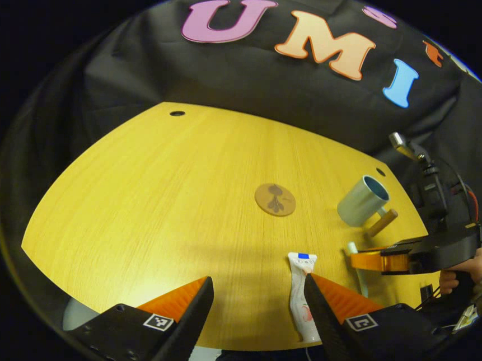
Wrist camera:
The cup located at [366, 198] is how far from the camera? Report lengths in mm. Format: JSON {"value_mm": 297}
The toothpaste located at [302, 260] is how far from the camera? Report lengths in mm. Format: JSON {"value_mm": 240}
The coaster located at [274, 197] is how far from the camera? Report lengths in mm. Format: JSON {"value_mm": 345}
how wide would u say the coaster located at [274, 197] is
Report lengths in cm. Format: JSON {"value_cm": 8.5}
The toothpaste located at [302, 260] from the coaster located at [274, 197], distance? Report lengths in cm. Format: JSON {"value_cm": 15.3}
